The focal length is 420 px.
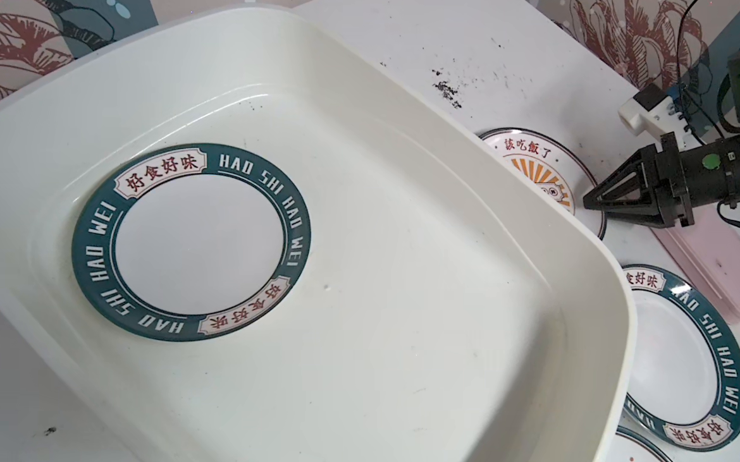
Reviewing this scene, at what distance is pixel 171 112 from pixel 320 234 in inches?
6.93

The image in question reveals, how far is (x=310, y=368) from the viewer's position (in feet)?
1.156

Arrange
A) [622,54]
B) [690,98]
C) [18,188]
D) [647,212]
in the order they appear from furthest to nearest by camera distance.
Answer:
[622,54] > [690,98] > [647,212] > [18,188]

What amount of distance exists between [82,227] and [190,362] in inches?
5.25

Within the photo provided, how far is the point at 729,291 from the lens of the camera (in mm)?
427

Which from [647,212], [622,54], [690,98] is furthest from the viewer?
[622,54]

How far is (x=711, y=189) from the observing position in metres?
0.386

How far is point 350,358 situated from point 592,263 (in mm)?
224

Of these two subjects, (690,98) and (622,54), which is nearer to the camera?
(690,98)

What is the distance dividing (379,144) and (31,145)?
0.282m

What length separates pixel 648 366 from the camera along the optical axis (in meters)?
0.398

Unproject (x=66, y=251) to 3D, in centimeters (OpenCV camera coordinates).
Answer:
(-23.6, 1.7, 37.0)

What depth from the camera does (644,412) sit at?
1.199 feet

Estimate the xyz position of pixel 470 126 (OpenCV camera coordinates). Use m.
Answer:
(0.129, -0.122, 0.533)

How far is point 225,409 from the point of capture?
12.96 inches

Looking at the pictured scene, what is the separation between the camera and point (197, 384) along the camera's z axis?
0.335 meters

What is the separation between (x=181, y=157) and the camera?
41.7cm

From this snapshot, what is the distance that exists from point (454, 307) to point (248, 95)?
0.298 meters

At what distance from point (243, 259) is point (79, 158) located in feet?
0.490

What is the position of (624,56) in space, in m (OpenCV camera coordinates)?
(0.431, -0.274, 0.689)

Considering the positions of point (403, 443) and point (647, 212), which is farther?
point (647, 212)

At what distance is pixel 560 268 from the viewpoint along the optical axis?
386 mm
